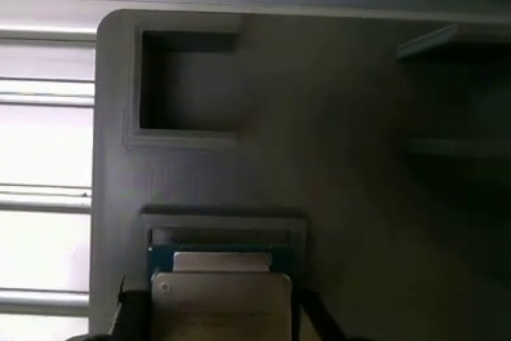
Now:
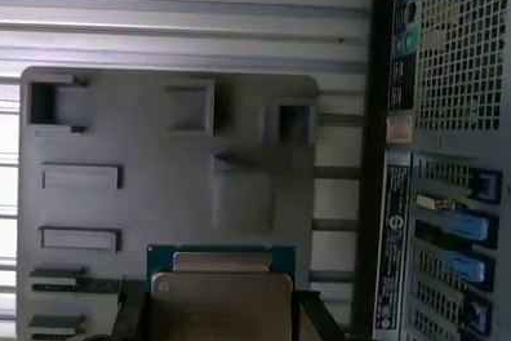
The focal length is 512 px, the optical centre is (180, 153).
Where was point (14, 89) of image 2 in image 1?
[81, 57]
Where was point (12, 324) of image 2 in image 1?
out of view
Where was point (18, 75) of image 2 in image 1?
[91, 29]
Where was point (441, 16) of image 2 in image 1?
out of view
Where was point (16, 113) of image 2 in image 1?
[82, 104]
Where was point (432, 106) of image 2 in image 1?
out of view
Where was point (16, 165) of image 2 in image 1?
[80, 210]
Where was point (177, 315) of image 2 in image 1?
moved
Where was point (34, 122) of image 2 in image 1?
[138, 123]
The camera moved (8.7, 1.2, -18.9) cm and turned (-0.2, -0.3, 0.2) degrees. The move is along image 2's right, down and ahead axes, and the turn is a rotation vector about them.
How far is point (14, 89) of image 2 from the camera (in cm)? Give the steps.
Same point in image 1: (81, 57)
Lens distortion: small
With the camera's turn undone = (81, 57) rotated by (0.2, 0.3, -0.2) degrees = (83, 56)
Disparity in x = 83 − 14 = 69 px
Pixels from centre = 83 − 180 = -97 px
Depth = (focal length × move right − pixels from centre × move ahead) ÷ disparity = (512 × 8.7 − (-97) × (-18.9)) ÷ 69 = (4454.4 − 1833.3) ÷ 69 = 2621.1 ÷ 69 = 38.0 cm
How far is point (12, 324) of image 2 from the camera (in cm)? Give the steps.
Same point in image 1: out of view, so can't triangulate
Depth ≈ 38.9 cm
